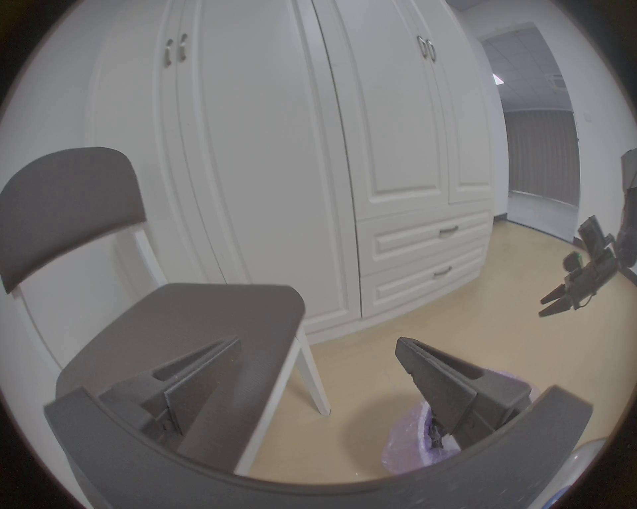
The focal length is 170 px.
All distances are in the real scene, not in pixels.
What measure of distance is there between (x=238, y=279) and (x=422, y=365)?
0.48 metres

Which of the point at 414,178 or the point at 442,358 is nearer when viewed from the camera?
the point at 442,358

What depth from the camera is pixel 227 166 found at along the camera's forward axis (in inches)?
13.81

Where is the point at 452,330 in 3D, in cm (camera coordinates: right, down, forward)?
(53.1, 30.0, 53.5)

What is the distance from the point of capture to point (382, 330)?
63.2 cm

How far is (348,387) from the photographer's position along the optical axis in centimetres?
44.9

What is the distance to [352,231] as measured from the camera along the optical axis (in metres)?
0.48

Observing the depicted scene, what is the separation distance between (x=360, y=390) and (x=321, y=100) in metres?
0.81

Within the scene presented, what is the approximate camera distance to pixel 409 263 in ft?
1.87

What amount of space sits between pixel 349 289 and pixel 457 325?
49.6 cm

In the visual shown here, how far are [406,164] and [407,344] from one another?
531 millimetres

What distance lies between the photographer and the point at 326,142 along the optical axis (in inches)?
15.00

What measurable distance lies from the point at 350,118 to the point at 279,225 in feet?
1.11

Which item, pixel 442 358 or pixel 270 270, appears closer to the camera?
pixel 442 358

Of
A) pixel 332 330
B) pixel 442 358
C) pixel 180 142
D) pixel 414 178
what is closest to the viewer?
pixel 442 358

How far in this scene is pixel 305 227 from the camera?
0.45m

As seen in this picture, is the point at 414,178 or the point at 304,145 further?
the point at 414,178

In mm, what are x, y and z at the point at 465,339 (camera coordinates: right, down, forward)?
(555, 319, 480)

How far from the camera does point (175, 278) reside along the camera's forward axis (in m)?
0.41

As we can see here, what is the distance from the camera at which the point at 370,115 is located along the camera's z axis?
14.71 inches

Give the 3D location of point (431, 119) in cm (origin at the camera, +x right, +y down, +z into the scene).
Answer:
(36.9, -44.0, 40.4)

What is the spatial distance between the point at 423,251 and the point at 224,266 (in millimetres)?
659

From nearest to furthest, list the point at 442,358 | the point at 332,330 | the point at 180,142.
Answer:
1. the point at 442,358
2. the point at 180,142
3. the point at 332,330
